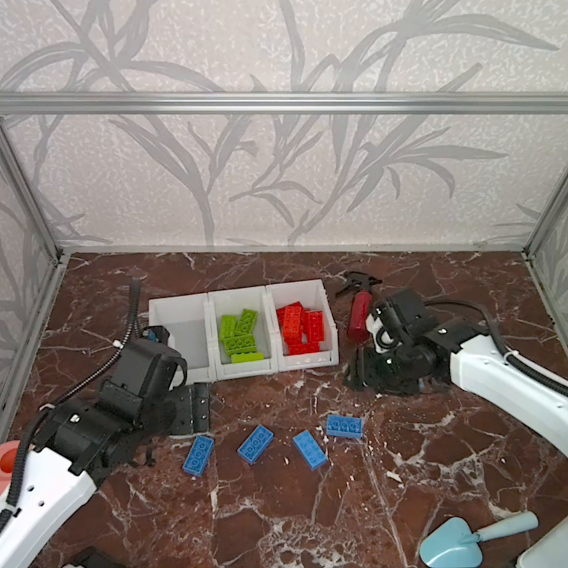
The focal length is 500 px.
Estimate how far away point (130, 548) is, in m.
0.809
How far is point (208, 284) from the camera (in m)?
1.166
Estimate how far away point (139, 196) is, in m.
1.152
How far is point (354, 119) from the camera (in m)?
1.015
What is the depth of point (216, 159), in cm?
108.2
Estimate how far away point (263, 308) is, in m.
1.026
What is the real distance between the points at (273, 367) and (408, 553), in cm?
38.9
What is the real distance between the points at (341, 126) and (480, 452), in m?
0.680
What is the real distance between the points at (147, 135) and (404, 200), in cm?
59.1
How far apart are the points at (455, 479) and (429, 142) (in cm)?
66.8
